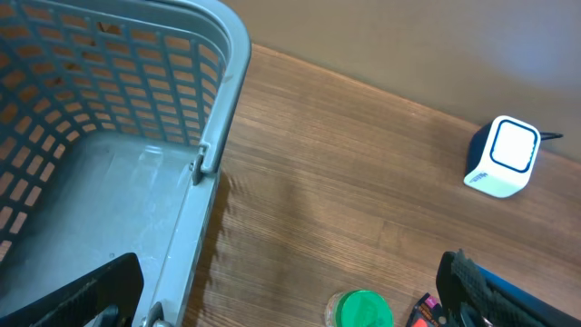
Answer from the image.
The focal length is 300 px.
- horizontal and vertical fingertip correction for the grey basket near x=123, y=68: Left: 190 millimetres and up: 24 millimetres
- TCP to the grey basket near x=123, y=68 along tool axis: 276 millimetres
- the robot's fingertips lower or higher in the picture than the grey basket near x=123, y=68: Lower
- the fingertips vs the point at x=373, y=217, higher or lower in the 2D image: Lower
